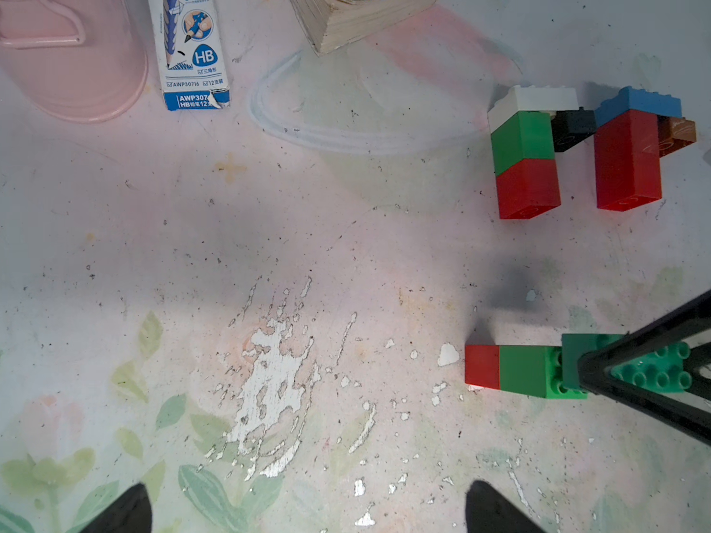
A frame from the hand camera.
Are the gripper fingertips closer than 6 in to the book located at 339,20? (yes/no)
No
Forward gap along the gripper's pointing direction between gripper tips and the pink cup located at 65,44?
6.0 in
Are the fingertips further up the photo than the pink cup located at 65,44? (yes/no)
No
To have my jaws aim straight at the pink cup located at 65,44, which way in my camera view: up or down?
Up
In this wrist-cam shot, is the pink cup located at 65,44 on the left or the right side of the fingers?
Left
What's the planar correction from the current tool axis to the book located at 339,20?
Right: 0.9 in; up: 6.2 in
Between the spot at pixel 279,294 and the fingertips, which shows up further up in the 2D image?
The spot at pixel 279,294
